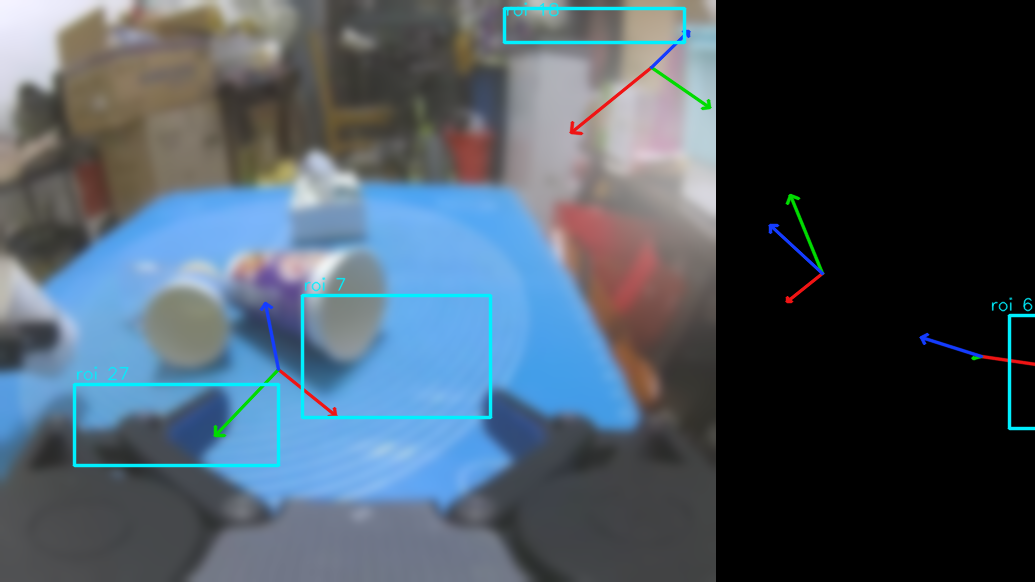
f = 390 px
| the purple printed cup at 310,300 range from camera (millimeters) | 257 |
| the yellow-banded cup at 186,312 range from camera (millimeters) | 273 |
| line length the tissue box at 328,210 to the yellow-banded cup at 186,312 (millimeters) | 237 |
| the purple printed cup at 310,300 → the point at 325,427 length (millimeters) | 83 |
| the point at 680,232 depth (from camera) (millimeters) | 774 |
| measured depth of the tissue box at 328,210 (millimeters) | 460 |
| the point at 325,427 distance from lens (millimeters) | 239 |
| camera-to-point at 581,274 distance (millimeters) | 645 |
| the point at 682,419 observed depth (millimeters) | 571 |
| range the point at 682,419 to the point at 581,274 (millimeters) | 387 |
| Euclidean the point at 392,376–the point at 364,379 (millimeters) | 19 |
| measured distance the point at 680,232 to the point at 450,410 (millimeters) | 974 |
